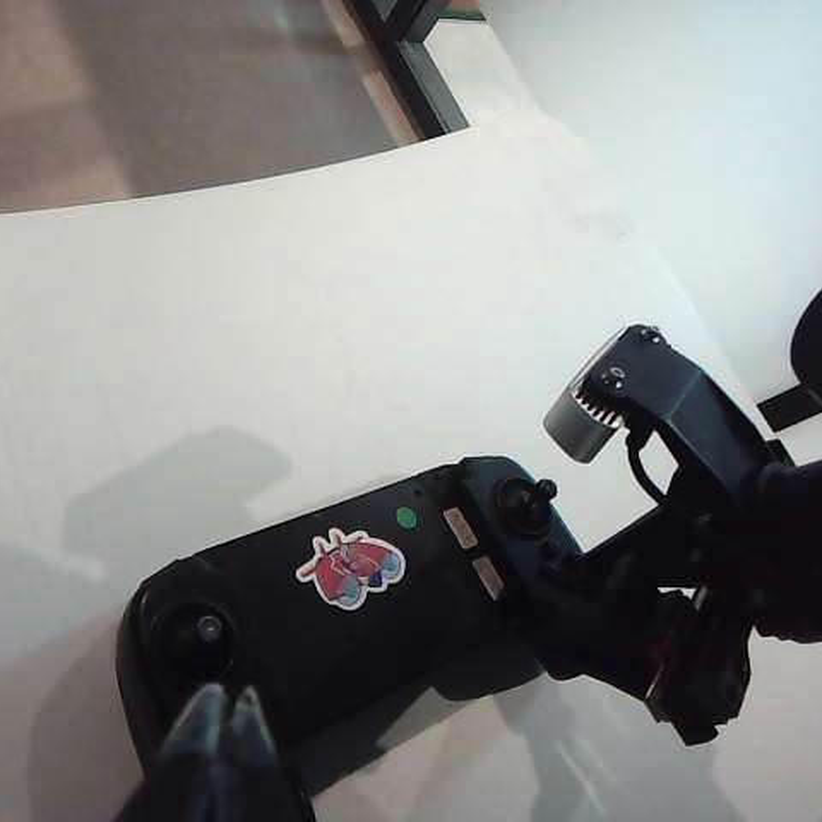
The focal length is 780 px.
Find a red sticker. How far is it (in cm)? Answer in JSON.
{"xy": [350, 565], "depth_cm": 33.2}
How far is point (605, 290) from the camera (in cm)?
54.0
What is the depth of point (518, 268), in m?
0.512
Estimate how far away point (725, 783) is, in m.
0.403
